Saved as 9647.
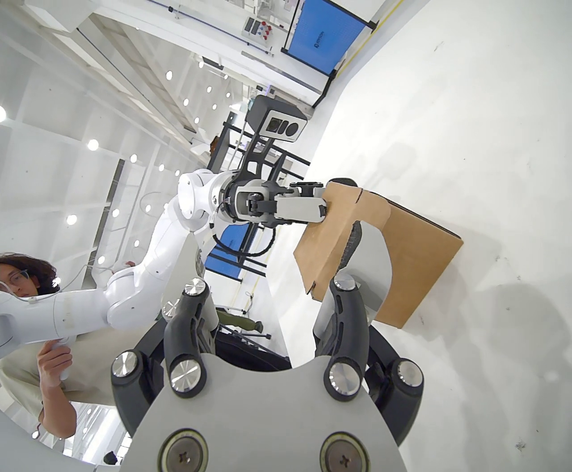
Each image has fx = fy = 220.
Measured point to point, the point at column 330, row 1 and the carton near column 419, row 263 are 360.6 cm apart.
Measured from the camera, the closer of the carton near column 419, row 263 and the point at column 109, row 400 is the carton near column 419, row 263.
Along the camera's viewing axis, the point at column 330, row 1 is 234.2 cm out.
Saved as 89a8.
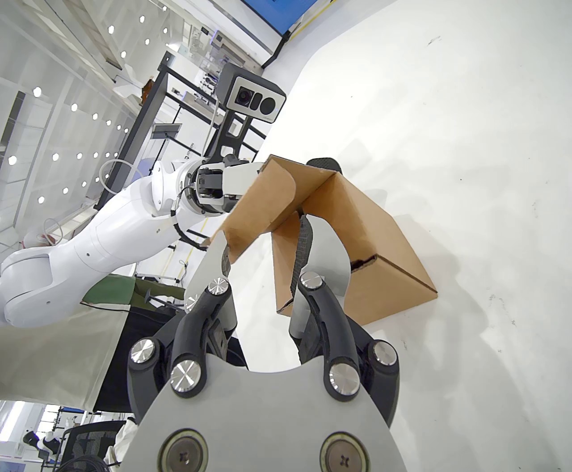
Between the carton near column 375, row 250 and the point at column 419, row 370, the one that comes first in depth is the carton near column 375, row 250.
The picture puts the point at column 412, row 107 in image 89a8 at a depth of 21.8 cm.
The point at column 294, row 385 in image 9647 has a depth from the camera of 5.6 cm.
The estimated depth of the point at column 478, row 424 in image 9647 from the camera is 9.4 cm.
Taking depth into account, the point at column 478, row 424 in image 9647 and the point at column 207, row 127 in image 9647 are 565.4 cm apart.
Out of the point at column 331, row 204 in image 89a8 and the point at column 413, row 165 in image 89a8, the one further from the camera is the point at column 413, row 165 in image 89a8.
